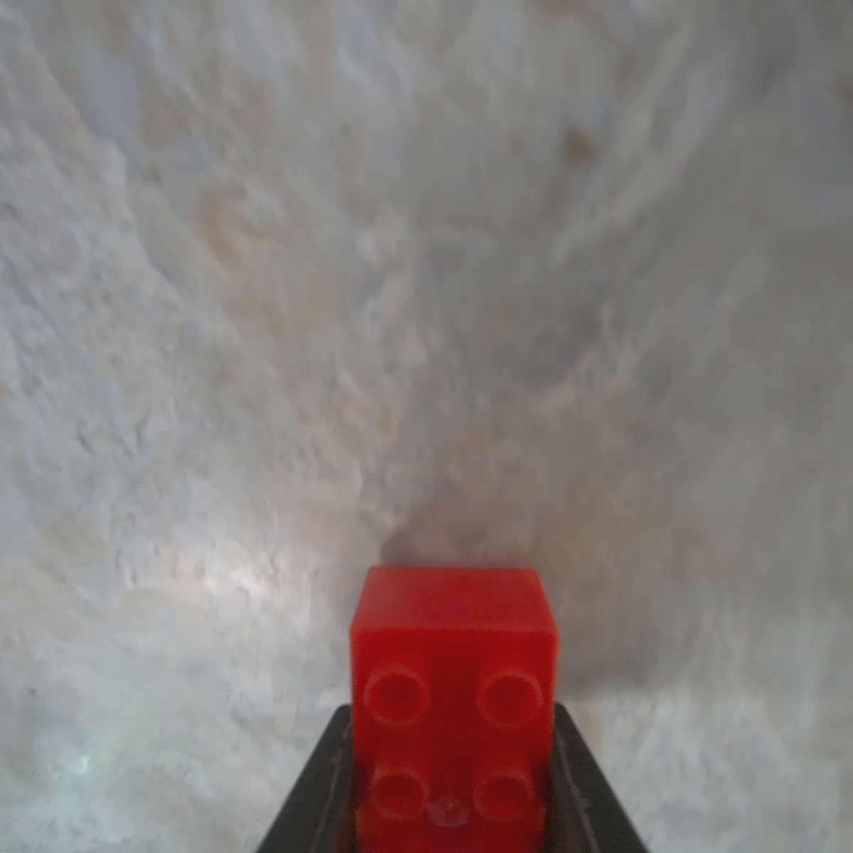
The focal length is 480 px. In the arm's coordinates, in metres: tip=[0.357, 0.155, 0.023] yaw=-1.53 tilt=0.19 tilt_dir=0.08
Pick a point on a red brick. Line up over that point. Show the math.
Red brick: pixel (453, 702)
Where the gripper would land: (448, 724)
Offset right in the image ≈ 0.001 m
Offset up in the image ≈ 0.020 m
Image right, in the arm's axes = (cos(yaw), sin(yaw)) = (cos(-1.53), sin(-1.53)) = (0.041, -0.999)
Image up, in the arm's axes = (-sin(yaw), cos(yaw)) = (0.999, 0.041)
Move = offset right * image right + offset up * image up = 0.001 * (0.041, -0.999) + 0.020 * (0.999, 0.041) = (0.020, 0.000) m
Target = tip + move = (0.357, 0.155) + (0.020, 0.000) = (0.377, 0.155) m
Length of the move = sqrt(0.020^2 + 0.000^2) = 0.02000 m
Already lined up (within 0.02 m)? 0.02000 >= 0.02, so no
